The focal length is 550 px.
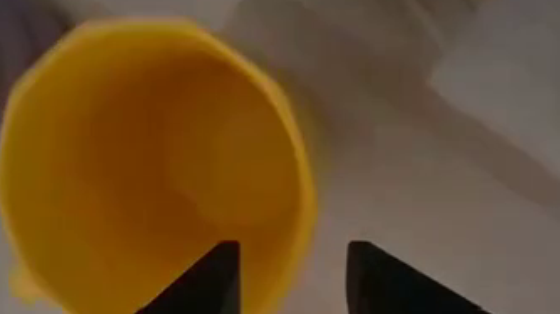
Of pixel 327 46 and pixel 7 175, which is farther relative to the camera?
pixel 327 46

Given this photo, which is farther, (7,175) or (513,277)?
(513,277)

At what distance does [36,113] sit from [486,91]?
0.160 meters

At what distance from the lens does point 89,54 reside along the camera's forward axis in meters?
0.149

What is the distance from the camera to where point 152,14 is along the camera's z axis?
23.4 centimetres

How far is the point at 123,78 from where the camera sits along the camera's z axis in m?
0.178

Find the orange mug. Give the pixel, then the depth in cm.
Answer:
(148, 170), 21.6 cm

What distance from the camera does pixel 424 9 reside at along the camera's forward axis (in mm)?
212

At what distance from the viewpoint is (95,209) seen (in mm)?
180

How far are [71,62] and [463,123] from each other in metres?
0.145

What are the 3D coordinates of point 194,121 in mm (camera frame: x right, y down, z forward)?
(-36, -15, 229)

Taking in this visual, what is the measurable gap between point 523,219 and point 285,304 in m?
0.104

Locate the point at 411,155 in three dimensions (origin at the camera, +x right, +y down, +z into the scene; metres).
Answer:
(0.052, -0.001, 0.220)

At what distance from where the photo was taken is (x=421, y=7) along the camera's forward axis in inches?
8.35

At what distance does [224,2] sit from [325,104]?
0.196 ft

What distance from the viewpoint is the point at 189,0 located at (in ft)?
0.755

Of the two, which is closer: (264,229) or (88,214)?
(88,214)

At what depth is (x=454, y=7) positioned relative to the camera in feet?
0.688
